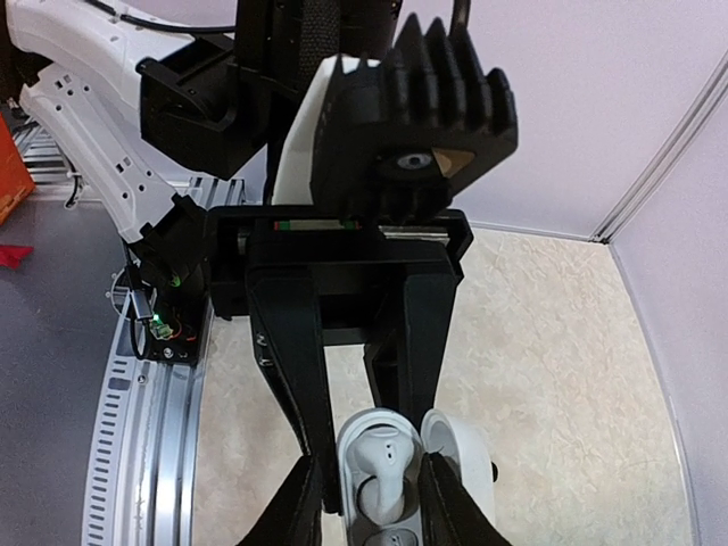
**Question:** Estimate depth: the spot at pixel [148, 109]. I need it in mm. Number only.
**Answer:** 190

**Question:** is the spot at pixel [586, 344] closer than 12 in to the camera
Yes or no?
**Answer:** No

